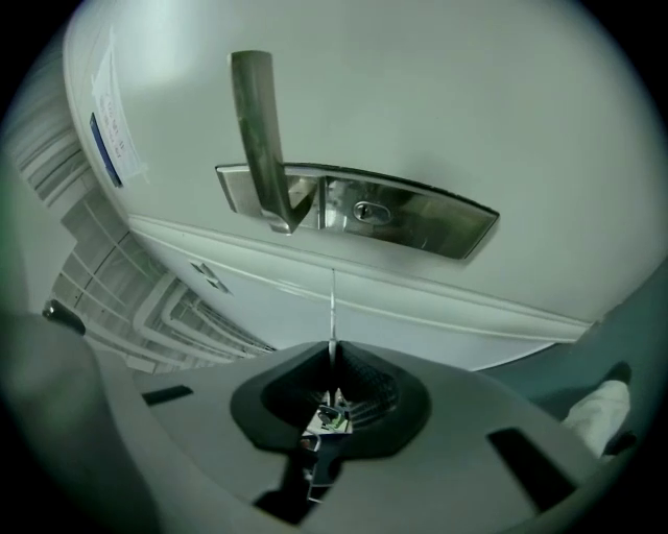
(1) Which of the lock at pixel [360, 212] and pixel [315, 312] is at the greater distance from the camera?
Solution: pixel [315, 312]
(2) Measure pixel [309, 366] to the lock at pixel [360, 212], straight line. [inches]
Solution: approx. 5.5in
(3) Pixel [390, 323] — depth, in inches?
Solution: approx. 13.7in
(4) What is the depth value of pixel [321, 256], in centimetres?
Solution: approx. 24.1cm
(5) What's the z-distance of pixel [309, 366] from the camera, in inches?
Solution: approx. 3.0in
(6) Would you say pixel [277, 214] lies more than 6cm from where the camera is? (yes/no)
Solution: yes
